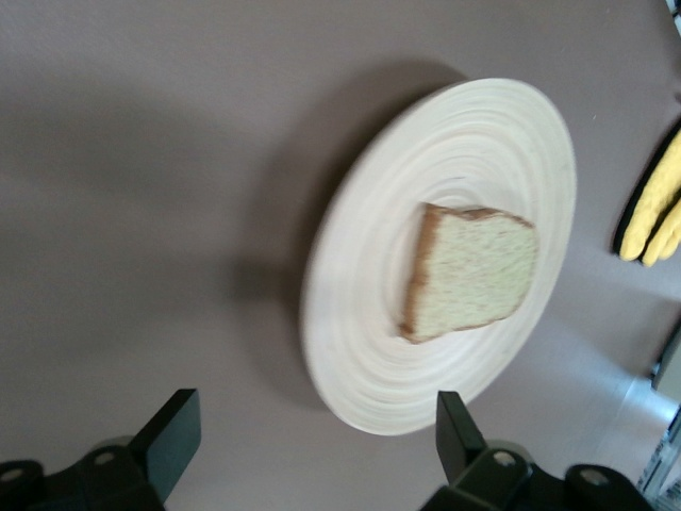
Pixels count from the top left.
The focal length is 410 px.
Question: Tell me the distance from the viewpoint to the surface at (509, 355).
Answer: 45.0 centimeters

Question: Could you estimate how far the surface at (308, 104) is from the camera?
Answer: 25.5 centimeters

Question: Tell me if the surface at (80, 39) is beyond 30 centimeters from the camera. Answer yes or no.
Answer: No

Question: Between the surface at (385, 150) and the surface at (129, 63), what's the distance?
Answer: 14.6 centimeters

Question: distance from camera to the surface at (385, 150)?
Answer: 26.0 centimeters

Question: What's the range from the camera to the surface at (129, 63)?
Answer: 19.4 centimeters

